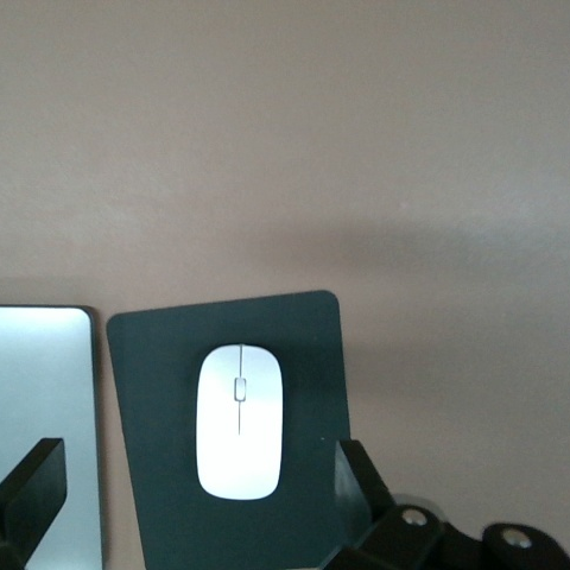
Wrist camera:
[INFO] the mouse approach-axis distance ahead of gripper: 14.1 centimeters
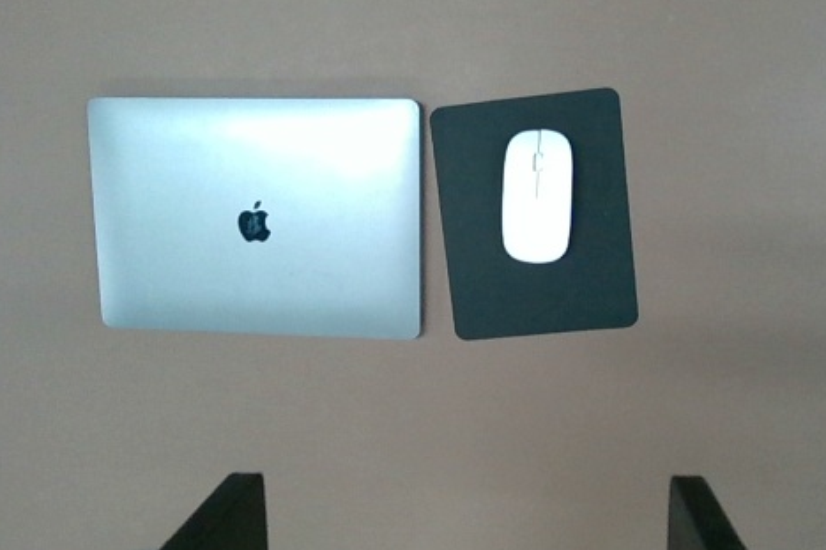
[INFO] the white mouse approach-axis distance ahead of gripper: 42.1 centimeters
